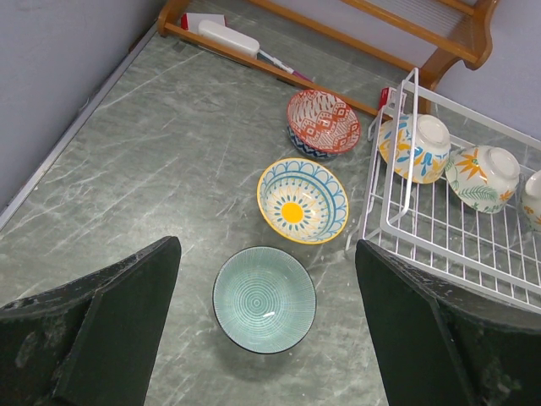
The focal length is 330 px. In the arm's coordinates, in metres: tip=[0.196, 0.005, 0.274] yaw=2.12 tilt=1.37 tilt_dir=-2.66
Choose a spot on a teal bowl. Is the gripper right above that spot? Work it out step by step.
Teal bowl: at (264, 292)
Going straight down, the gripper lands at: (204, 326)
Offset right in the picture ≈ 0.065 m
Offset up in the picture ≈ 0.039 m
Picture right, in the arm's axes = (cos(yaw), sin(yaw)) = (cos(2.12), sin(2.12)) = (-0.522, 0.853)
Picture up, in the arm's axes = (-sin(yaw), cos(yaw)) = (-0.853, -0.522)
Move = offset right · picture right + offset up · picture up = 0.065 · (-0.522, 0.853) + 0.039 · (-0.853, -0.522) = (-0.067, 0.035) m
New position = tip + move = (0.196, 0.005) + (-0.067, 0.035) = (0.129, 0.040) m
Length of the move = √((-0.067)² + 0.035²) = 0.076 m
Lined up (within 0.02 m)? 0.076 ≥ 0.02, so no
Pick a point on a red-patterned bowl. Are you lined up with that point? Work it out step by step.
Red-patterned bowl: at (322, 120)
Going straight down, the gripper lands at: (204, 326)
Offset right in the picture ≈ 0.155 m
Offset up in the picture ≈ 0.322 m
Picture right, in the arm's axes = (cos(yaw), sin(yaw)) = (cos(2.12), sin(2.12)) = (-0.522, 0.853)
Picture up, in the arm's axes = (-sin(yaw), cos(yaw)) = (-0.853, -0.522)
Move = offset right · picture right + offset up · picture up = 0.155 · (-0.522, 0.853) + 0.322 · (-0.853, -0.522) = (-0.356, -0.036) m
New position = tip + move = (0.196, 0.005) + (-0.356, -0.036) = (-0.160, -0.031) m
Length of the move = √((-0.356)² + (-0.036)²) = 0.358 m
Lined up (within 0.02 m)? 0.358 ≥ 0.02, so no
